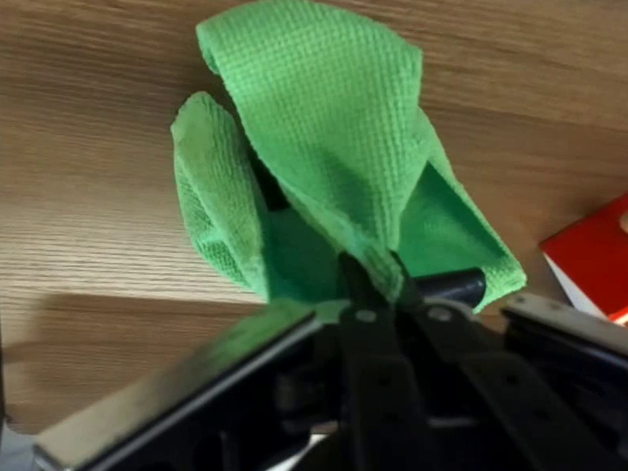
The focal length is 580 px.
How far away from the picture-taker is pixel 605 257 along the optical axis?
43.7 cm

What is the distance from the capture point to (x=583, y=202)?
1.476 ft

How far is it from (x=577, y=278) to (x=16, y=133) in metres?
0.394

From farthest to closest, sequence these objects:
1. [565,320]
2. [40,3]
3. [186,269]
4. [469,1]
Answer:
1. [186,269]
2. [469,1]
3. [40,3]
4. [565,320]

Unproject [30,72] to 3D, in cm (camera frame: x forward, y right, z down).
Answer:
(31.8, -16.0, -9.2)

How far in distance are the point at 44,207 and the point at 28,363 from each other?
0.487 ft

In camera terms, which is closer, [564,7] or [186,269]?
[564,7]

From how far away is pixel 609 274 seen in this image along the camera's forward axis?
0.425m

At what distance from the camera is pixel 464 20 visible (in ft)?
1.145

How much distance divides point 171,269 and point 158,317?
48 millimetres

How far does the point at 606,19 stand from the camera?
36.7 centimetres

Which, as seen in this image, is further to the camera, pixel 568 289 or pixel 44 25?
pixel 568 289

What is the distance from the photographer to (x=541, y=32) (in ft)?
1.193

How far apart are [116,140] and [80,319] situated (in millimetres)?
154

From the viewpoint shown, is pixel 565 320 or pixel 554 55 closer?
pixel 565 320

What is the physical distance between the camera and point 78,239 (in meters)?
0.385

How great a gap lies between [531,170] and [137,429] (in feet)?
1.268

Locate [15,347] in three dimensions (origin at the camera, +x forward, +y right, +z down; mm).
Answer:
(431, -227, 86)

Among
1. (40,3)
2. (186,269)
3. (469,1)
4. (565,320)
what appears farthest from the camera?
(186,269)

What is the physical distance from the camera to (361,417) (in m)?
0.088

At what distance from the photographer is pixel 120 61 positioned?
32.3 cm

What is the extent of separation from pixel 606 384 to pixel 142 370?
16.24 inches

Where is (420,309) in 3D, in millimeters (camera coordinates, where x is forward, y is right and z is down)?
(136, 24, 17)
